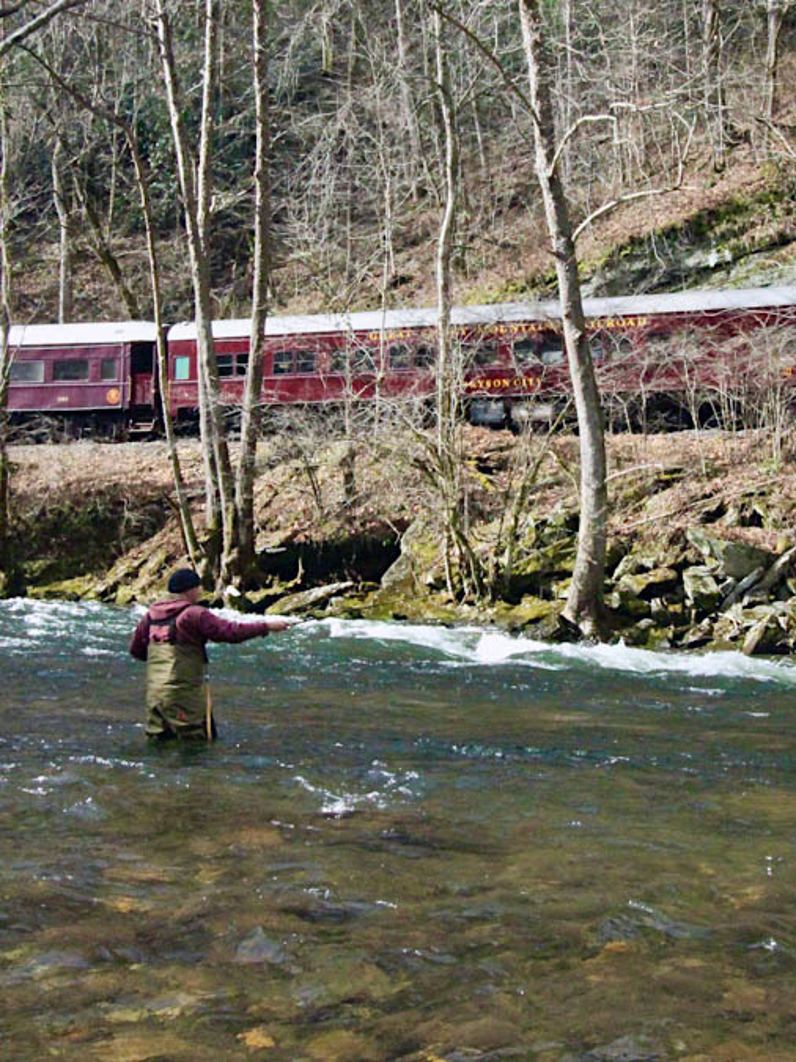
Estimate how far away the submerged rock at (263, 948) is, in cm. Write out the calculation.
Endpoints: (233, 956), (287, 956)
Physical size ≈ 15.4 cm
Size in pixels = 287 - 233 = 54 px
Focal length ≈ 1280 px
Depth = focal length · physical size / size in pixels = 1280 · 15.4 / 54 = 365.0 cm
